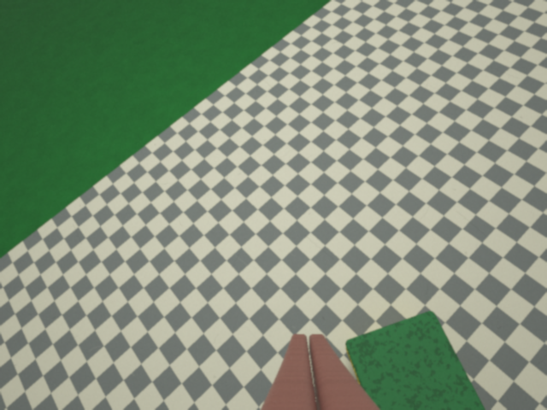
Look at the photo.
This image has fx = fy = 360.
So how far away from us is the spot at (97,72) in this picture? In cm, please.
About 187.5 cm
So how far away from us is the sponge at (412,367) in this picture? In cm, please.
About 21.5 cm
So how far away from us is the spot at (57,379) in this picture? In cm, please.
About 28.1 cm
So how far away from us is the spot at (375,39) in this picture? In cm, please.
About 38.8 cm
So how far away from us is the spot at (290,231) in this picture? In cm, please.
About 30.3 cm
